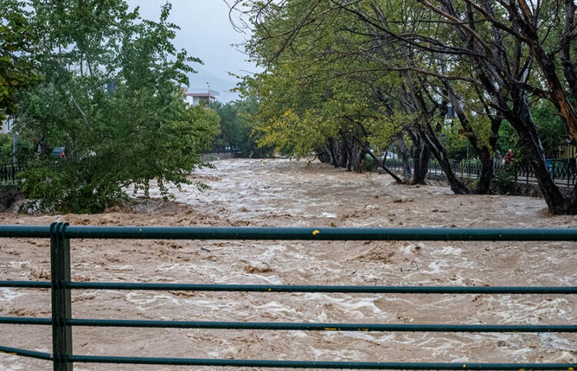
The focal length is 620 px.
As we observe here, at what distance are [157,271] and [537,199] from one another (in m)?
14.4

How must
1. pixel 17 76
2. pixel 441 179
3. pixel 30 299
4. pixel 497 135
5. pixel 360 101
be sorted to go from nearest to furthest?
1. pixel 30 299
2. pixel 17 76
3. pixel 497 135
4. pixel 360 101
5. pixel 441 179

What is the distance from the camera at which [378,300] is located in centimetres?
978

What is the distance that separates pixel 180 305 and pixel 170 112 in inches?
469

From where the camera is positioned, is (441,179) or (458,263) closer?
(458,263)

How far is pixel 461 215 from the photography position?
17.9m

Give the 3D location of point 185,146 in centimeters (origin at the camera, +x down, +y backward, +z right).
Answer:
(-129, -2059, -342)

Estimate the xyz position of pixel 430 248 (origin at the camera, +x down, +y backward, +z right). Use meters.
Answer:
(1.39, -13.69, 3.14)

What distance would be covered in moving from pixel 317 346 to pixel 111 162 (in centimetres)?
1364

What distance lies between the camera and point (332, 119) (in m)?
26.8

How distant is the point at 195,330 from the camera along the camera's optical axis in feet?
25.5

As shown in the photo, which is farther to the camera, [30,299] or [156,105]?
[156,105]

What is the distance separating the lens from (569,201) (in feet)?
51.1

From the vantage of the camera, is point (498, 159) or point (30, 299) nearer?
point (30, 299)

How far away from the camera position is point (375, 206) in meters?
22.1

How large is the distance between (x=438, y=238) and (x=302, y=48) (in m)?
16.7

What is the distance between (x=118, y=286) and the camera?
292 centimetres

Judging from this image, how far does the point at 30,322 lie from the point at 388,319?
6659mm

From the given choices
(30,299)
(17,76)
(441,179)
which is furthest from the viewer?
(441,179)

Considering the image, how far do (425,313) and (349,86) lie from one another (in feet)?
57.8

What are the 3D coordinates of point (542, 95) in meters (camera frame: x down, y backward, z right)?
(-1.92, -13.11, 5.39)

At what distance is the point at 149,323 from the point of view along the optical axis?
9.66 ft

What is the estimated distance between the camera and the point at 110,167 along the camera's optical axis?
19578 mm
